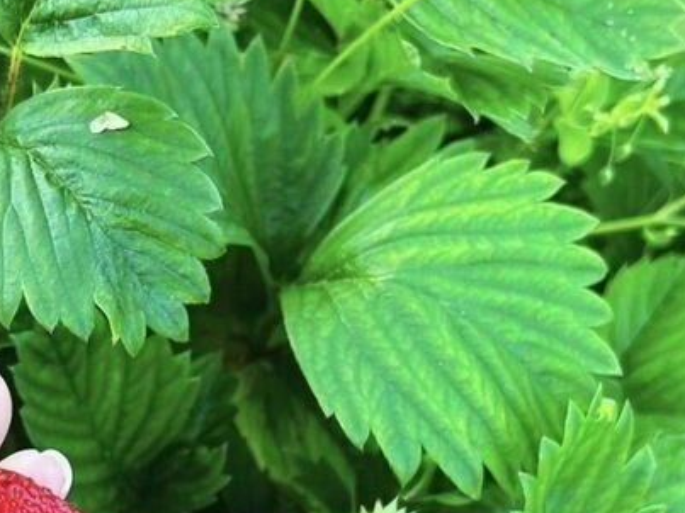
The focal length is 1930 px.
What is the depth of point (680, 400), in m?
0.367
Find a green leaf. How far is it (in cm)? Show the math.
Position in the image: (452, 318)
Edge pixels: (364, 440), (544, 175)
Apparent span = √((544 − 364)² + (440 − 175)²) = 320 px
Physical span ≈ 5.3 cm
Depth = focal length × physical span ÷ apparent span = 1930 × 5.3 ÷ 320 = 32.0 cm
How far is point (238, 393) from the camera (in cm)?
36.5
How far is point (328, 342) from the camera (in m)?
0.320
